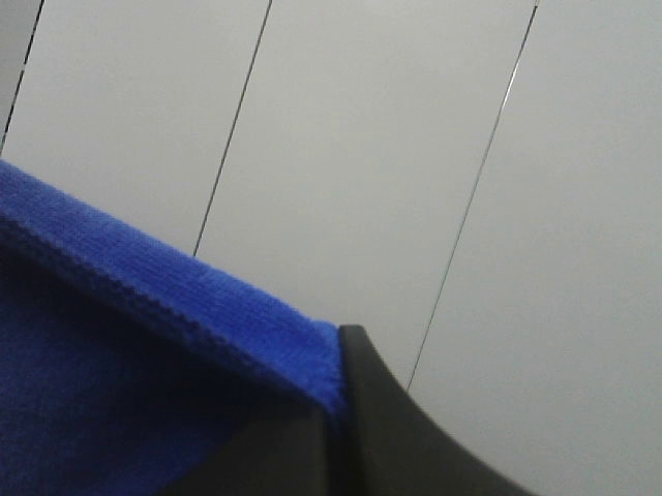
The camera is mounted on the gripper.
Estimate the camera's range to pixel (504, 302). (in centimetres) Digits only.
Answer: 84.6
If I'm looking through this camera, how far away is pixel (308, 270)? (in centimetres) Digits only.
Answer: 88.1
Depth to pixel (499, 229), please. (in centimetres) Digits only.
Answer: 84.1
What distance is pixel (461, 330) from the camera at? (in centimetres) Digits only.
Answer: 85.6
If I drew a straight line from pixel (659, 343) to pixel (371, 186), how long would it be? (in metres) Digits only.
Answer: 0.517
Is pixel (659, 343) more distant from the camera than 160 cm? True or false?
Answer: False
